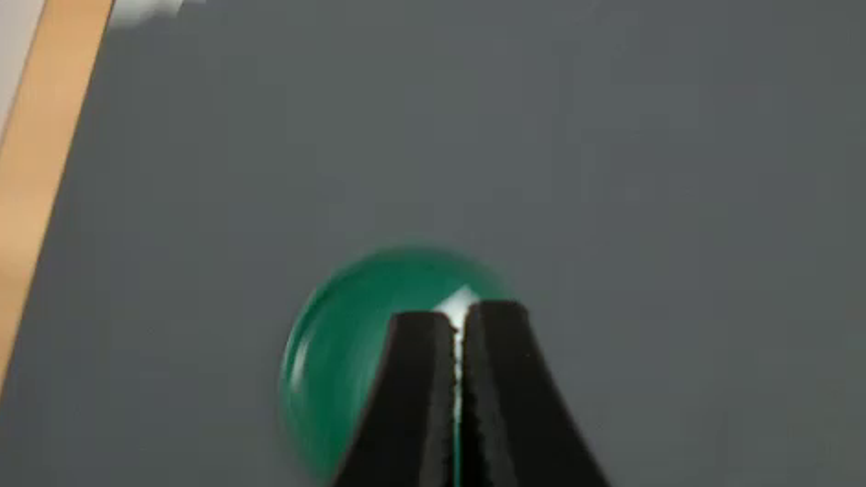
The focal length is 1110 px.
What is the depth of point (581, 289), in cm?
40.3
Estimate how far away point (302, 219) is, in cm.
43.3
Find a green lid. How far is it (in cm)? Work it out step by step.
Pixel: (341, 328)
Edges: (287, 420), (449, 254)
Apparent span = sqrt((449 - 287)**2 + (420 - 254)**2) = 232 px
Actual span ~ 8.2 cm
Distance = focal length * actual span / apparent span = 1110 * 8.2 / 232 = 39.2 cm
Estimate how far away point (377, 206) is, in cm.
43.0
